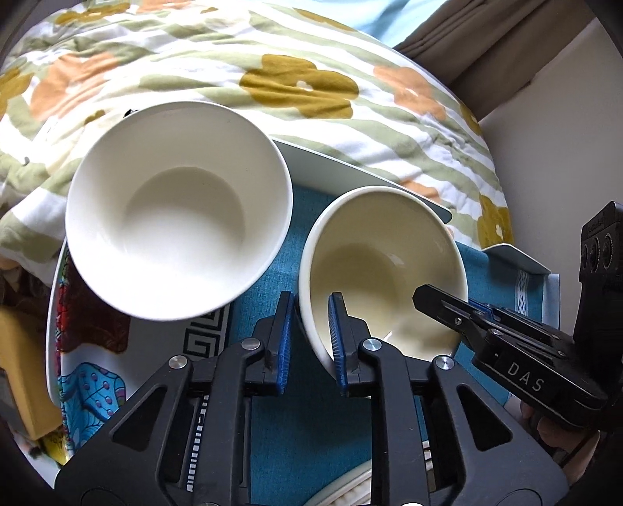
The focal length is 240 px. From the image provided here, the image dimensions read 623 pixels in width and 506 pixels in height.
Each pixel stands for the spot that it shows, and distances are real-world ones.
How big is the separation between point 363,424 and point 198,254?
0.161 meters

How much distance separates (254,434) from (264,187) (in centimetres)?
14.6

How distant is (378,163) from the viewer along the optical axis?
17.43 inches

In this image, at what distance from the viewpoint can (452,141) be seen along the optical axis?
0.635 m

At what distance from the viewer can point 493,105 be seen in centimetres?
79.3

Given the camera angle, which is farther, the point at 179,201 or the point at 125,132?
the point at 179,201

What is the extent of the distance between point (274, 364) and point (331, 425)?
4.05 inches

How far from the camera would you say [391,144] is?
465 millimetres

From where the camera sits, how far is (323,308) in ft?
0.447

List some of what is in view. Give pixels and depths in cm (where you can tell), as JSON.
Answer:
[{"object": "white bowl", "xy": [177, 210], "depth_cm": 12.5}, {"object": "teal cloth", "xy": [311, 428], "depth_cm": 12.0}, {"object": "plates", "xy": [346, 490]}]

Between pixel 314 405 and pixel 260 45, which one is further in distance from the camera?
pixel 260 45

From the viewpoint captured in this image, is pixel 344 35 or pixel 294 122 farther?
pixel 344 35

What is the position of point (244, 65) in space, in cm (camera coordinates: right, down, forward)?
(-14.6, -37.1, 40.5)

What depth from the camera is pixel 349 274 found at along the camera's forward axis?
0.150 meters

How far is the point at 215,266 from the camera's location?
126 millimetres

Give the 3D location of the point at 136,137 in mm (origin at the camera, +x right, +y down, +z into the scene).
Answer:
(-90, -52, 91)

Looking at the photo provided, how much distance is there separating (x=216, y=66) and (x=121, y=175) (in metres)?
0.451

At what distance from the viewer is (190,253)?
0.406ft
